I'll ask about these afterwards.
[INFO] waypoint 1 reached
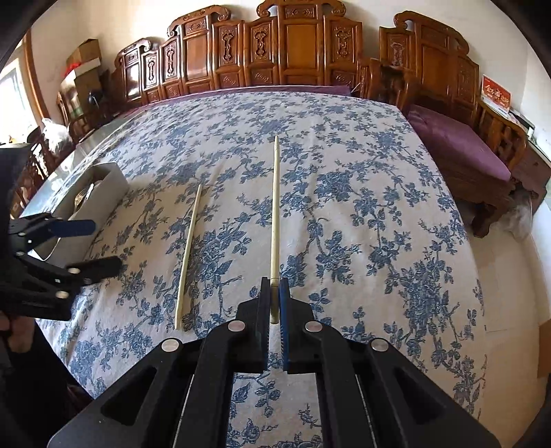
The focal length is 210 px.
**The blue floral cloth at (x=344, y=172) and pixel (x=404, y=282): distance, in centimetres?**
About 17.4 centimetres

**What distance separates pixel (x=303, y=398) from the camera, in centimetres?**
About 12.5 centimetres

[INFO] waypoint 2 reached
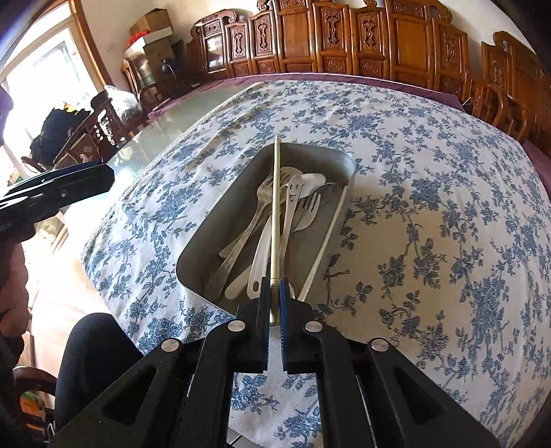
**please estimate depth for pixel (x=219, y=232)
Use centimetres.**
About 22.8 centimetres

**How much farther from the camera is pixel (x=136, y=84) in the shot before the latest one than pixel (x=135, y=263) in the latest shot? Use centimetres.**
93.2 centimetres

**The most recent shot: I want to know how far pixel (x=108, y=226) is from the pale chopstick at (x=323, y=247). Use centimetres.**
About 41.8 centimetres

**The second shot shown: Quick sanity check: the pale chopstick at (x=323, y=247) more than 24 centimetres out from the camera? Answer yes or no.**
No

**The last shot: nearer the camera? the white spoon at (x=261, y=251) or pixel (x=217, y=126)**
The white spoon at (x=261, y=251)

